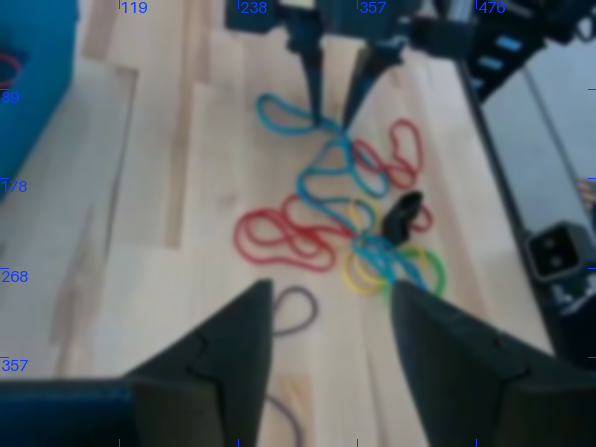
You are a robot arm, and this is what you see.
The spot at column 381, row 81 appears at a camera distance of 43.8 cm.
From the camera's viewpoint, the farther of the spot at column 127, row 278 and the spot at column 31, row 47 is the spot at column 31, row 47.
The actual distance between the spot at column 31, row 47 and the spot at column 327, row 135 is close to 23.6 cm.
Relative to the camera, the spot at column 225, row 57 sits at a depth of 36.7 cm.
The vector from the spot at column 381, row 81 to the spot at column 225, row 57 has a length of 17.2 cm.
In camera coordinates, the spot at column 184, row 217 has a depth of 28.0 cm.
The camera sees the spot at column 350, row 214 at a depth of 33.4 cm.
